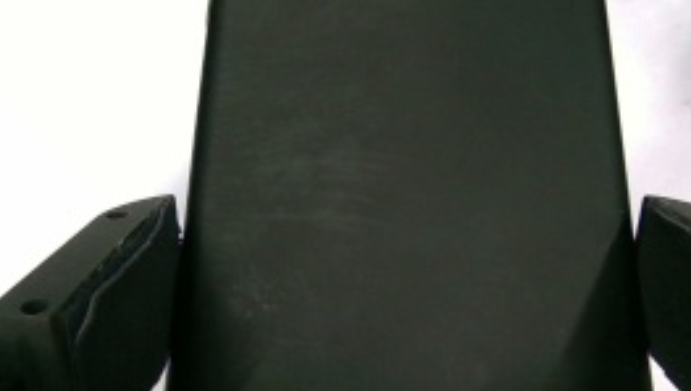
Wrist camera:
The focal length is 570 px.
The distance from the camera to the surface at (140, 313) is 7.7cm.
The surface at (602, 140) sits 9.3cm from the camera.
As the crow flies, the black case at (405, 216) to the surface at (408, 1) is 3.9cm.
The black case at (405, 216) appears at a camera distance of 8.9cm.
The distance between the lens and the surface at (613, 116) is 9.5cm.
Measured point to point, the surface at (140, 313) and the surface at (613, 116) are 8.1cm apart.
